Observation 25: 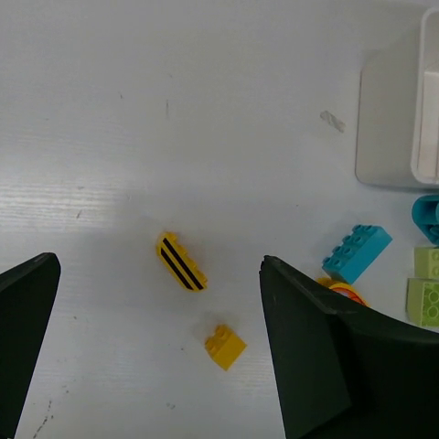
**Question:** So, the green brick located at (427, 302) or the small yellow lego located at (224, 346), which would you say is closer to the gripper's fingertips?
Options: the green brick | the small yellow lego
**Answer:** the small yellow lego

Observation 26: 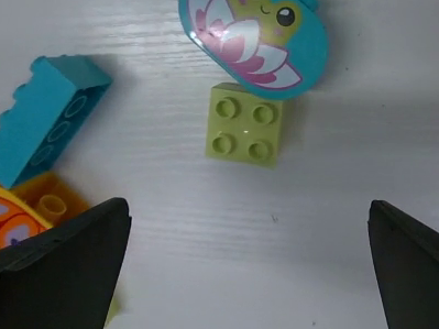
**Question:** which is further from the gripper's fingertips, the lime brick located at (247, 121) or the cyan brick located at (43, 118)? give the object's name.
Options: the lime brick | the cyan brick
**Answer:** the cyan brick

